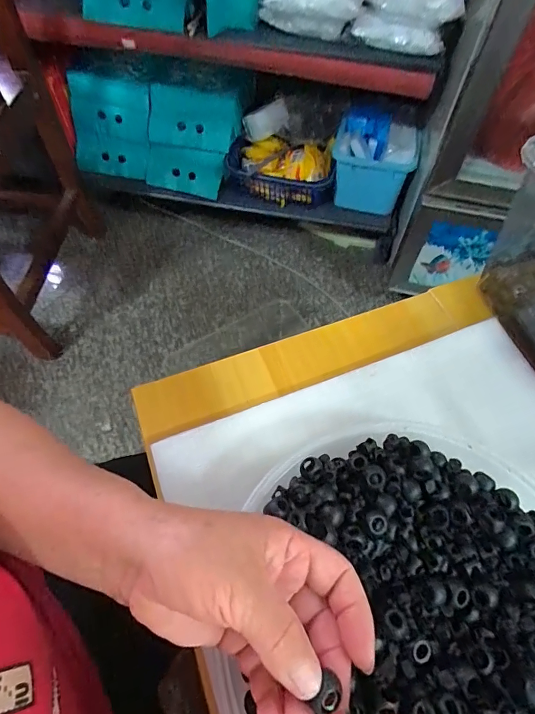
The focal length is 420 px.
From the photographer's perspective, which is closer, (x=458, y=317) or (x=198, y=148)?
(x=458, y=317)

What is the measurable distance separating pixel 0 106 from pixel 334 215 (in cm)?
84.1

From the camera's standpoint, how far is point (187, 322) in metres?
1.082

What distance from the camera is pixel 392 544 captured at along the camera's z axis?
0.881 ft

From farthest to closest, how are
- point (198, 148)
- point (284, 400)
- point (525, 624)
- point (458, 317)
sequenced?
point (198, 148)
point (458, 317)
point (284, 400)
point (525, 624)

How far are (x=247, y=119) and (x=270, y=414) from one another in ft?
3.712

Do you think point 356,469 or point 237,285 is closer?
point 356,469

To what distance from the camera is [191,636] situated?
0.674ft

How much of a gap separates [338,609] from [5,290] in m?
1.025

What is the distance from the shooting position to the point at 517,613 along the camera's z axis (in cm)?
24.9

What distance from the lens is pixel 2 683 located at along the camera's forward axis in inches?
6.96

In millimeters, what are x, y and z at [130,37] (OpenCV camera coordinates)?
(-327, -759, 988)

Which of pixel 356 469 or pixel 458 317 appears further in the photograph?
pixel 458 317

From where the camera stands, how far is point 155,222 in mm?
1336

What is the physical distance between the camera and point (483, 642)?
0.804 ft

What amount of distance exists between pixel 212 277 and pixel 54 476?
37.89 inches

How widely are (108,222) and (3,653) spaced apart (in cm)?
137.7

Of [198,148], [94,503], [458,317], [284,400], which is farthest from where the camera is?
[198,148]

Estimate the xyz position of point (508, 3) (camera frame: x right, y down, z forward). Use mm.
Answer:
(406, -596, 698)

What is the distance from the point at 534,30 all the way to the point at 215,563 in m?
1.161

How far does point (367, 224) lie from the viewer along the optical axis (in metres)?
1.185

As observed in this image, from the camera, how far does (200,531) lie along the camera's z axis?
0.647ft

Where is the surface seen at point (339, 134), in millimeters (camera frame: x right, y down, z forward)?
(202, -622, 1165)
